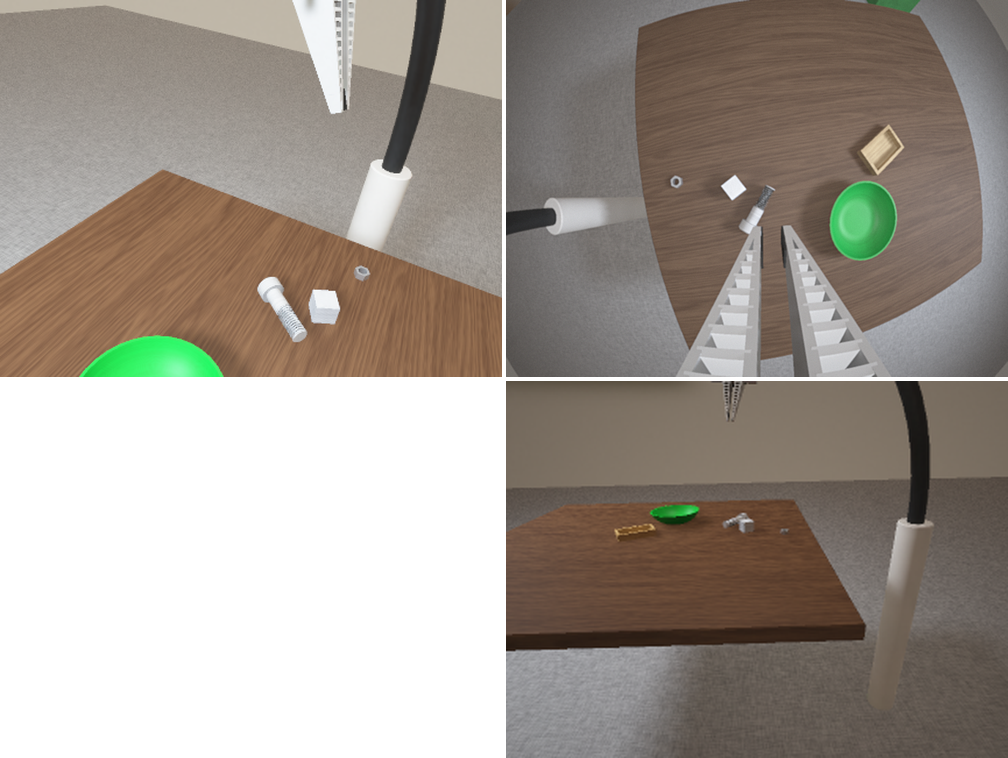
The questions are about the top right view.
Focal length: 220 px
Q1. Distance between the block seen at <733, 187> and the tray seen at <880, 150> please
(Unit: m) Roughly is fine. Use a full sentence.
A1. Between the block seen at <733, 187> and the tray seen at <880, 150>, the distance is 0.30 m.

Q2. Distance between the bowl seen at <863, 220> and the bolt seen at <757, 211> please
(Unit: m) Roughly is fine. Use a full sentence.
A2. Between the bowl seen at <863, 220> and the bolt seen at <757, 211>, the distance is 0.21 m.

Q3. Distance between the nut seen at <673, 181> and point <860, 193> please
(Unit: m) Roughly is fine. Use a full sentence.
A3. Between the nut seen at <673, 181> and point <860, 193>, the distance is 0.35 m.

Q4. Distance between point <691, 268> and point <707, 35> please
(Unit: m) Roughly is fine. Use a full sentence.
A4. Between point <691, 268> and point <707, 35>, the distance is 0.49 m.

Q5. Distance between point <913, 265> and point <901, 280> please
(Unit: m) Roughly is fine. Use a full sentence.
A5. Between point <913, 265> and point <901, 280>, the distance is 0.04 m.

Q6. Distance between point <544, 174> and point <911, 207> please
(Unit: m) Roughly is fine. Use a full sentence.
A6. Between point <544, 174> and point <911, 207>, the distance is 1.95 m.

